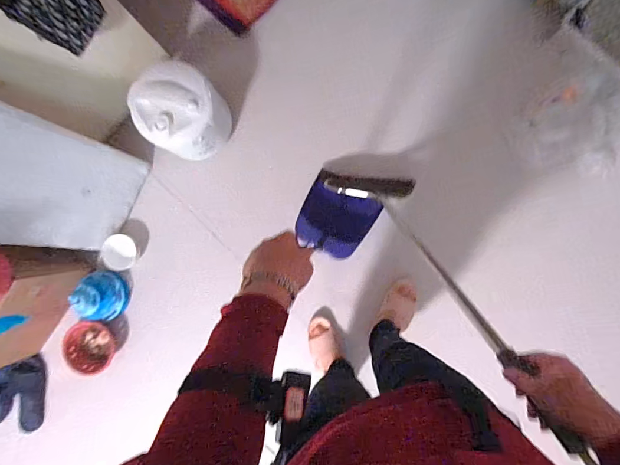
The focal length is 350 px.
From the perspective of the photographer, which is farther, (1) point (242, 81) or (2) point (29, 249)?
(1) point (242, 81)

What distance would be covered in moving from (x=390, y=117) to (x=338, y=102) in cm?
21.1

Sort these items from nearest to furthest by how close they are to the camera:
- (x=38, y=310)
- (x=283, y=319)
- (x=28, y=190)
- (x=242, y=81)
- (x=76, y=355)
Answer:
(x=283, y=319) < (x=28, y=190) < (x=38, y=310) < (x=76, y=355) < (x=242, y=81)

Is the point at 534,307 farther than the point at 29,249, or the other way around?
the point at 534,307

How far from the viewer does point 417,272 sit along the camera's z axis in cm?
121.2

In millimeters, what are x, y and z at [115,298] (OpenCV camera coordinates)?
(-702, 240, 1268)

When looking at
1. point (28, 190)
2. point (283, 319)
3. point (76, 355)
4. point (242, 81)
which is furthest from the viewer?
point (242, 81)

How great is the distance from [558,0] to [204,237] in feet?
4.756

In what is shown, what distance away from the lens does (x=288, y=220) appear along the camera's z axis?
1481 millimetres

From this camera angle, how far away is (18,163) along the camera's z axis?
3.296 ft

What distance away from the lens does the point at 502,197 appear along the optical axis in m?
1.304

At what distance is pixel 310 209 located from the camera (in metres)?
1.161

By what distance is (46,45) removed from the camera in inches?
33.70

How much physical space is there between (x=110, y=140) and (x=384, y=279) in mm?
1062

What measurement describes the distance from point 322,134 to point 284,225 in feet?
1.334

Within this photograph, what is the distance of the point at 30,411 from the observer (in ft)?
4.329

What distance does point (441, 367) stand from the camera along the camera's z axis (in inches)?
28.29

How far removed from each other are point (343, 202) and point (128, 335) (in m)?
0.958

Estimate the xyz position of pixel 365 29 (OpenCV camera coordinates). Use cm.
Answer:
(20.0, -72.9, 126.0)

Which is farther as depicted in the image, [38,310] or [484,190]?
[484,190]

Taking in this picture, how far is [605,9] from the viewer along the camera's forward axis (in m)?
1.116

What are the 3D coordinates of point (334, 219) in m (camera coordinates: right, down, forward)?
(0.082, -0.042, 1.161)

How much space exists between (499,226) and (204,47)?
1.353 metres
